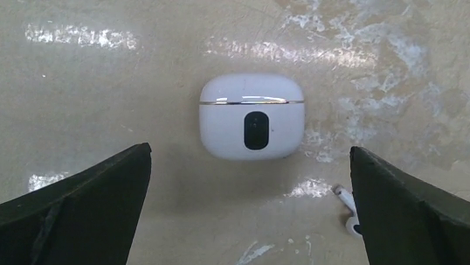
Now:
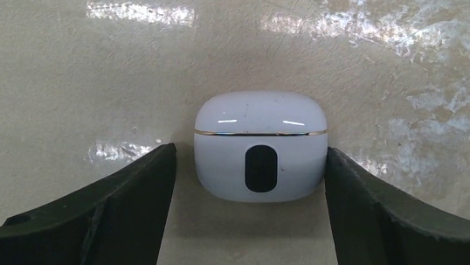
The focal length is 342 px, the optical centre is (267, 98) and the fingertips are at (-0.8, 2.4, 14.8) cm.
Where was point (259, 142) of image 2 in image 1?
[255, 109]
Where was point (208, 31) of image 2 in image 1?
[197, 27]
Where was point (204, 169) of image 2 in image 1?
[208, 133]
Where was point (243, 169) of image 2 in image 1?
[242, 130]
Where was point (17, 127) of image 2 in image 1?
[23, 108]
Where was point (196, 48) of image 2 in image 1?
[187, 41]
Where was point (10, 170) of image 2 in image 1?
[14, 149]
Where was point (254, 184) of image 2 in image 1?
[251, 143]
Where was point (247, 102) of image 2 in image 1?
[245, 79]
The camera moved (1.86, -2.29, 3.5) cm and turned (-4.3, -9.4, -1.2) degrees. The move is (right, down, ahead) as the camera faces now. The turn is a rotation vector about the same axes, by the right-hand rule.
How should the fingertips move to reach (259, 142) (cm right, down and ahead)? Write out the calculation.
Match in image 1: (255, 109)
Lens distortion: small
With the camera's turn undone = (255, 109) rotated by (4.3, 9.4, 1.2) degrees = (311, 84)
Parallax in y = 84 - 142 = -58 px
Pixels from centre = 84 - 98 = -14 px
Depth = (focal length * move down - pixels from centre * move ahead) / parallax = (342 * (-2.29) - (-14) * 3.5) / (-58) = (-783.18 - (-49)) / (-58) = -734.18 / (-58) = 12.7 cm
Right of the camera = (x - centre x) * depth / focal length = (259 - 267) * 12.7 / 342 = -0.3 cm
Down from the camera = (y - centre y) * depth / focal length = (142 - 98) * 12.7 / 342 = 1.6 cm
Offset = (right, down, depth) - fingertips = (-0.3, 1.6, 12.7) - (-0.8, 2.4, 14.8) = (0.5, -0.8, -2.1) cm
Between the fingers? no
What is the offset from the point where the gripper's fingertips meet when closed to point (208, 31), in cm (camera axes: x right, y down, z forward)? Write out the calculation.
Match in image 1: (197, 27)
Lens distortion: small
With the camera's turn undone = (197, 27) rotated by (4.3, 9.4, 1.2) degrees = (255, 0)
Parallax in x = 255 - 208 = 47 px
Pixels from centre = 255 - 267 = -12 px
Depth = (focal length * move right - pixels from centre * move ahead) / parallax = (342 * 1.86 - (-12) * 3.5) / 47 = (636.12 - (-42)) / 47 = 678.12 / 47 = 14.4 cm
Right of the camera = (x - centre x) * depth / focal length = (208 - 267) * 14.4 / 342 = -2.5 cm
Down from the camera = (y - centre y) * depth / focal length = (31 - 98) * 14.4 / 342 = -2.8 cm
Offset = (right, down, depth) - fingertips = (-2.5, -2.8, 14.4) - (-0.8, 2.4, 14.8) = (-1.7, -5.2, -0.4) cm
Between the fingers? no
